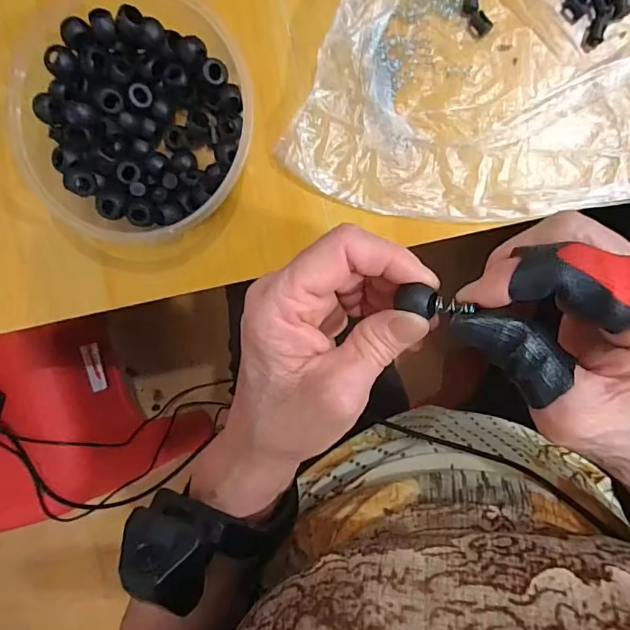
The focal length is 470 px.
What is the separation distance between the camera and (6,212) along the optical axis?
358mm

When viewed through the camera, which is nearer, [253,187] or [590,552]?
[590,552]

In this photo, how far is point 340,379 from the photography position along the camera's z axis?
7.13 inches

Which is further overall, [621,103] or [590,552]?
[621,103]

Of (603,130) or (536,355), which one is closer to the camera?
(536,355)

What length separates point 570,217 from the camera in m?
0.17

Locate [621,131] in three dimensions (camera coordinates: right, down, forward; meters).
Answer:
(0.192, -0.114, 0.287)

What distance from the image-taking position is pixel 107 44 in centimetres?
29.1

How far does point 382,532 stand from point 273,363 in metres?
0.14

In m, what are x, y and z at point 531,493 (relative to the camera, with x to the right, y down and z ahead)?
(0.129, 0.106, 0.268)

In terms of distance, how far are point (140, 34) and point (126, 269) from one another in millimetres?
147

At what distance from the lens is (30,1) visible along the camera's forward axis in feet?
1.13

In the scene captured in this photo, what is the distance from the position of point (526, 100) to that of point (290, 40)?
0.517ft

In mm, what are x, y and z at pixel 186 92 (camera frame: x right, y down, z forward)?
(-81, -143, 315)

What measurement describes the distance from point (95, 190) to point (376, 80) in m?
0.19

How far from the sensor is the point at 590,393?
16.4 centimetres

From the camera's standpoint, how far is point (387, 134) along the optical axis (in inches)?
12.14

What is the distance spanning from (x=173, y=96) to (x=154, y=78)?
15mm

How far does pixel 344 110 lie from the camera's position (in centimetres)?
30.9

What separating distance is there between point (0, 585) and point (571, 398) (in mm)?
1701

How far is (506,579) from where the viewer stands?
176 millimetres
